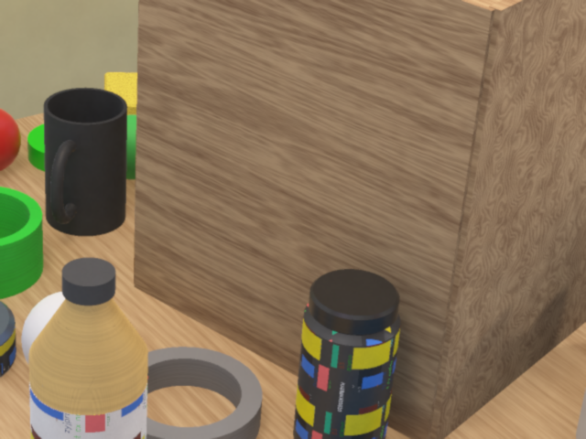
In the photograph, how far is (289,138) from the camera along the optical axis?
967mm

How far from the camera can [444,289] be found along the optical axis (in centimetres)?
92.8

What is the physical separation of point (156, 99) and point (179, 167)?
5.2 centimetres

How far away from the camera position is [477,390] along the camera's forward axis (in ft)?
3.33

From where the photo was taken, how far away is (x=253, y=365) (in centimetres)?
105.7

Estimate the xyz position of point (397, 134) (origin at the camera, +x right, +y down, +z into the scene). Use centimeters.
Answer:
(6.5, -5.3, 90.6)

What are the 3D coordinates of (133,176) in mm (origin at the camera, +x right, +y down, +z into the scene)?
(-139, -37, 1261)

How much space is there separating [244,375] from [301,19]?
0.829ft

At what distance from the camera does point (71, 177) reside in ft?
3.82

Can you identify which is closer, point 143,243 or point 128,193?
point 143,243

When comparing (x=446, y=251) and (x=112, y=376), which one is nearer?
(x=112, y=376)

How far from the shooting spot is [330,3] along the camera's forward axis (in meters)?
0.90

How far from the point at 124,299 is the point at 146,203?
8.3 centimetres

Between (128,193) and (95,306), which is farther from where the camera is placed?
(128,193)

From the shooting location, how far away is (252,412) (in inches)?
38.25

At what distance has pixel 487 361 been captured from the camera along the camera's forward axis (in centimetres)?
100.9

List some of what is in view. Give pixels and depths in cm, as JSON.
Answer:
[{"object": "jar", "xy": [347, 357], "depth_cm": 91.3}]

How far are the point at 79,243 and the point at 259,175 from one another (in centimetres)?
24.4
